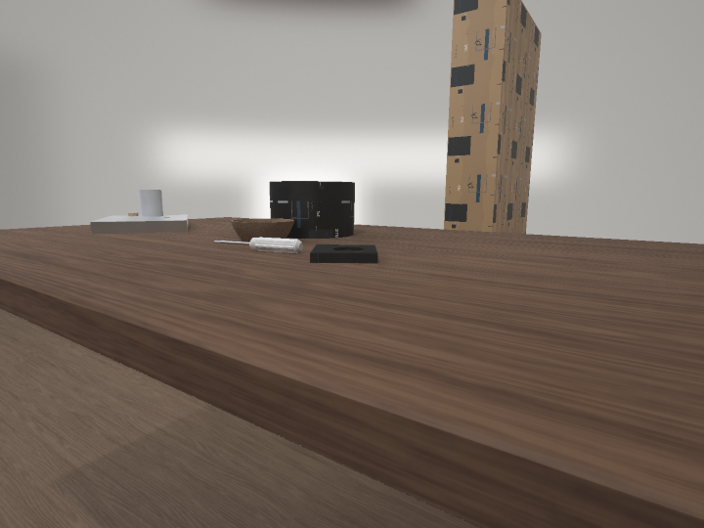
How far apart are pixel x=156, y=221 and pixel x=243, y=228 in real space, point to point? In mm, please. 249mm.
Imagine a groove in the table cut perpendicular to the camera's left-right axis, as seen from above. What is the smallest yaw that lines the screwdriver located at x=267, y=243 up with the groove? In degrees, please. 68°.
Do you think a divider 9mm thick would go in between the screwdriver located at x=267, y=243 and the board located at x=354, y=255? Yes.
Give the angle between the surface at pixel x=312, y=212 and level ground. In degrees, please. 89°.
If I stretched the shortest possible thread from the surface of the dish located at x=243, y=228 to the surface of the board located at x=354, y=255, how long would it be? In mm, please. 92mm.
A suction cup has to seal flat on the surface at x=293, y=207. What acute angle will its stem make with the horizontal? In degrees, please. 1°.
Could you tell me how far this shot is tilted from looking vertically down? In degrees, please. 80°.
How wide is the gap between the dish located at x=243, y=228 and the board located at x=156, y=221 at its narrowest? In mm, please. 175mm.
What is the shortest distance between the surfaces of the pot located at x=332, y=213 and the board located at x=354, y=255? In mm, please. 149mm.
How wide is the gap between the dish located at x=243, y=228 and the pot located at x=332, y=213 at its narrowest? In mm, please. 15mm.
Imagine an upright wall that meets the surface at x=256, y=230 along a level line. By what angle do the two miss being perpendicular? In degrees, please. 65°.
